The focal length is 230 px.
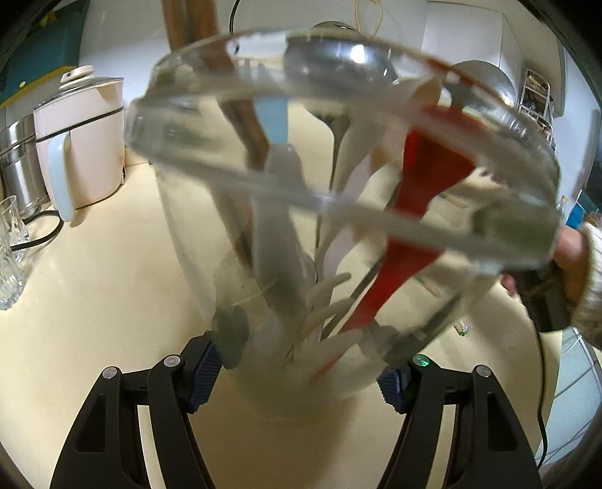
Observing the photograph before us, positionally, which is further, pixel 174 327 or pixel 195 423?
pixel 174 327

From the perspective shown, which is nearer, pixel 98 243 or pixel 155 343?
pixel 155 343

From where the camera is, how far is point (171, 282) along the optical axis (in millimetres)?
183

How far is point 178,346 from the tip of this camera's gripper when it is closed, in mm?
90

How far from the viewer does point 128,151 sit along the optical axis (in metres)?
0.339

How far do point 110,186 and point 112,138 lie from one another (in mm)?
77

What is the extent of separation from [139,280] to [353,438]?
214 mm

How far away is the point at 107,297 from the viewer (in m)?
0.153

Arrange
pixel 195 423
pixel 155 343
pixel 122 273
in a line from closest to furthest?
1. pixel 195 423
2. pixel 155 343
3. pixel 122 273

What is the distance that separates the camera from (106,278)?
0.166 metres

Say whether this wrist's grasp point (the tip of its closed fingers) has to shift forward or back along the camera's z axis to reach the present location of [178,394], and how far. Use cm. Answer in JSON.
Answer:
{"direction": "back", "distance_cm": 6.9}

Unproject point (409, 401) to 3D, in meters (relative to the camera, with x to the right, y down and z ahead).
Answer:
(0.039, 0.051, 0.061)

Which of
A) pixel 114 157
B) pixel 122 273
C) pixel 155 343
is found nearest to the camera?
pixel 155 343

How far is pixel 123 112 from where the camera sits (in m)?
0.241

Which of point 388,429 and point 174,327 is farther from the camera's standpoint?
point 174,327

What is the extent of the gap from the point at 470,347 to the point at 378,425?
133 millimetres

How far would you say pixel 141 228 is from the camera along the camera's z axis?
0.755 ft

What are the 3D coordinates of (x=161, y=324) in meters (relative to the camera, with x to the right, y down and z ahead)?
(-0.103, 0.054, 0.151)

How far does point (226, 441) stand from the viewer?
9.9 cm

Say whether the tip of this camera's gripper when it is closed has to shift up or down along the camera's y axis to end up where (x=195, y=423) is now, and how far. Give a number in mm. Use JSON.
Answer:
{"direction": "down", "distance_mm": 68}

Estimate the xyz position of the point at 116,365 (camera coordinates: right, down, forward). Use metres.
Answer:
(-0.128, 0.080, 0.113)

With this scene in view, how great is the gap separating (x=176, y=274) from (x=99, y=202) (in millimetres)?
228

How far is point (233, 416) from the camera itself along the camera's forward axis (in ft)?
0.368

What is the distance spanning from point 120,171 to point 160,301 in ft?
0.906

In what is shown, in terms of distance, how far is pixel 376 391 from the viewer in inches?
5.35

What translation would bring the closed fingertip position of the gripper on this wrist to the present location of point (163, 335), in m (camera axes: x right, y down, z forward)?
(-0.097, 0.026, 0.014)

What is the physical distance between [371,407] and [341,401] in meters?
0.022
